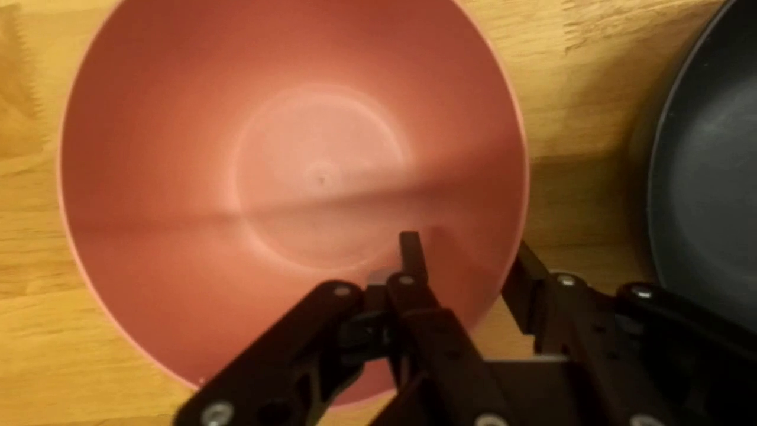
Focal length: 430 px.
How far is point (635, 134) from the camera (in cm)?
16.1
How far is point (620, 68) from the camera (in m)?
0.194
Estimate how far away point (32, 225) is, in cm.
24.0
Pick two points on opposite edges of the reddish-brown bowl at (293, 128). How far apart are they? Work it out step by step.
Real size ≈ 14.9 cm
Edges: (60, 193), (526, 193)
Apparent size = 526 - 60 = 466 px
